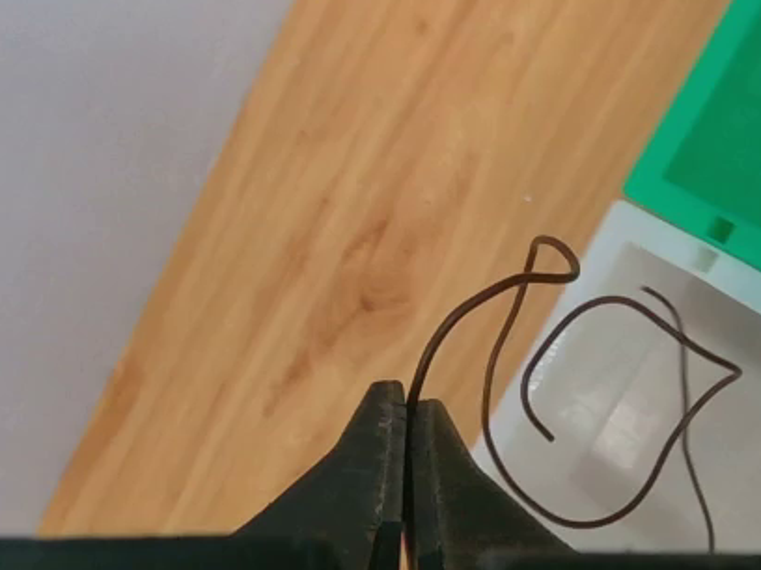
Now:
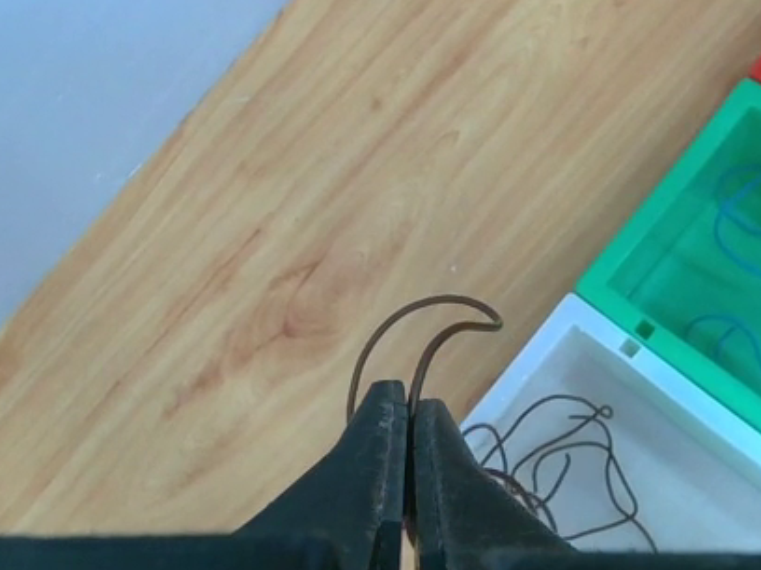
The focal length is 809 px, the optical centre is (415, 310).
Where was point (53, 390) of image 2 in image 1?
[172, 399]
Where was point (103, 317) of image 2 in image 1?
[203, 320]
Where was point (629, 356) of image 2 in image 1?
[704, 271]
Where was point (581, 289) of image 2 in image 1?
[630, 192]
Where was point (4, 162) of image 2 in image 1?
[64, 184]
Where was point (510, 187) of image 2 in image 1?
[580, 83]
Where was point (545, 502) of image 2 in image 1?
[669, 470]
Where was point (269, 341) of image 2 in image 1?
[350, 319]
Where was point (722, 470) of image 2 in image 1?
out of view
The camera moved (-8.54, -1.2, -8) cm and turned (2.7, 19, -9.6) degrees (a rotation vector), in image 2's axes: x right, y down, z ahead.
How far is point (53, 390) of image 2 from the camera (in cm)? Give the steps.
Match in image 1: (172, 399)
Lens distortion: small
Corrected for the turn = (172, 399) rotated by (-2.7, -19, 9.6) degrees = (-187, 383)
Parallax in x = -187 − 53 = -240 px
Pixels from centre = -187 − 415 = -602 px
Depth = (focal length × move right − pixels from centre × move ahead) / parallax = (809 × (-8.54) − (-602) × (-8)) / (-240) = (-6908.86 − 4816) / (-240) = -11724.86 / (-240) = 48.9 cm
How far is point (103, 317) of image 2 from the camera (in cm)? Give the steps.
Match in image 1: (203, 320)
Lens distortion: small
Corrected for the turn = (203, 320) rotated by (-2.7, -19, 9.6) degrees = (-125, 297)
Parallax in x = -125 − 103 = -228 px
Pixels from centre = -125 − 415 = -540 px
Depth = (focal length × move right − pixels from centre × move ahead) / parallax = (809 × (-8.54) − (-540) × (-8)) / (-228) = (-6908.86 − 4320) / (-228) = -11228.86 / (-228) = 49.2 cm
